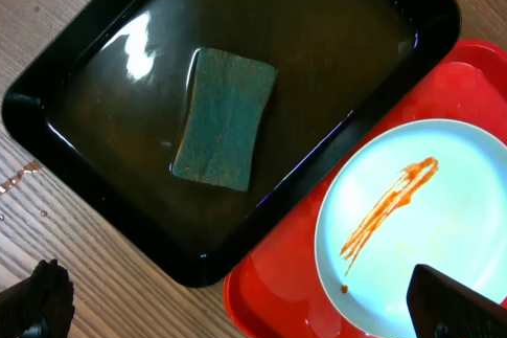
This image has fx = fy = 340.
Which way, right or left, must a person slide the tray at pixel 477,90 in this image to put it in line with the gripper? Left
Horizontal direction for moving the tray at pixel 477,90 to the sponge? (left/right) Left
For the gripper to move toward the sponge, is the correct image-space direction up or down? Up
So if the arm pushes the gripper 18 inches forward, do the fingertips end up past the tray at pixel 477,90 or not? Yes
